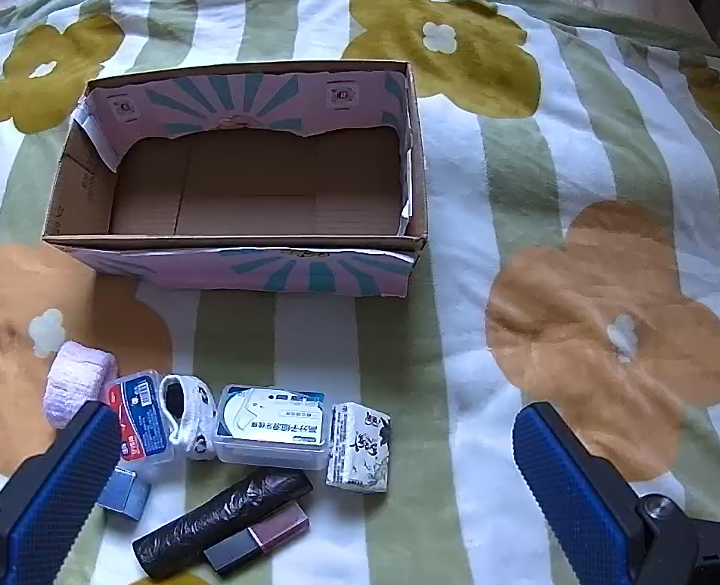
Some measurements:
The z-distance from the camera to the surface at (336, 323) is 40.4 centimetres.
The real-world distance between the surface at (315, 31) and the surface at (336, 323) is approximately 38.8 centimetres.
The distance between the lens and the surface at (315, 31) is 53.1 centimetres.
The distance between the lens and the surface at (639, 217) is 41.7 centimetres.
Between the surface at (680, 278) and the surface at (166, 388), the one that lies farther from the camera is the surface at (680, 278).
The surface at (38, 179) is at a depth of 44.0 centimetres.
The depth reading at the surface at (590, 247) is 42.5 centimetres.
